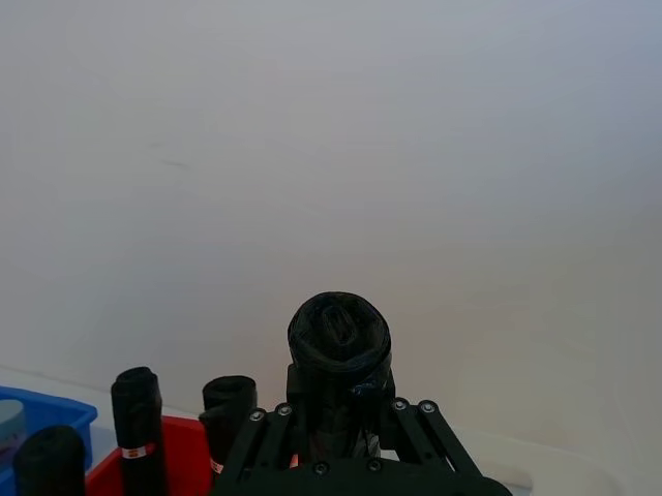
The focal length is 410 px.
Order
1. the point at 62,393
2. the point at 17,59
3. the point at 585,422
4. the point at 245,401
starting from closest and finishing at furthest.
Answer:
1. the point at 245,401
2. the point at 585,422
3. the point at 17,59
4. the point at 62,393

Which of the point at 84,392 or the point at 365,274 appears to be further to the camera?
the point at 84,392

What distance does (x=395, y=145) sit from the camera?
0.418 metres

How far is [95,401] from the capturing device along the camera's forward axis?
60.2cm

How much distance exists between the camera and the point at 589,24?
0.347 metres

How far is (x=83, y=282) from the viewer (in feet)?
1.905

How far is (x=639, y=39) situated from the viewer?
339mm

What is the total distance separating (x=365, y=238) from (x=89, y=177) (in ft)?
1.247

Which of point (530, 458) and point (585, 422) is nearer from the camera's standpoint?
point (530, 458)

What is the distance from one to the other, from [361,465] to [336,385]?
3.3cm

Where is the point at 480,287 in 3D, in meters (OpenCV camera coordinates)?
(0.157, 0.041, 0.424)

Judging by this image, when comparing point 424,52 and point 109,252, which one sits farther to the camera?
point 109,252

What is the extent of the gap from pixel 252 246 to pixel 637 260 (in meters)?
0.397

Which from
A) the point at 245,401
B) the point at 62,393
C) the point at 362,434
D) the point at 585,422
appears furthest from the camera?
the point at 62,393

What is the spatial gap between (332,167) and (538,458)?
34.2cm

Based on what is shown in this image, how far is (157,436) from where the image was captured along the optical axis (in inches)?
15.14

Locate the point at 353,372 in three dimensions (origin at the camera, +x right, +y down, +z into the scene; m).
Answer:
(0.008, 0.042, 0.139)

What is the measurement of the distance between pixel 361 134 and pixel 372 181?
0.050 m

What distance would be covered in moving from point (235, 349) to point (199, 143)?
26.5 cm

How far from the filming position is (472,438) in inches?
15.12

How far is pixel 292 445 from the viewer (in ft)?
0.462

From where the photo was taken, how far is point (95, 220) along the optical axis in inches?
21.70

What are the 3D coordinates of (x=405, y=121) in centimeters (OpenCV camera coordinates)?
(7.7, -12.8, 41.0)
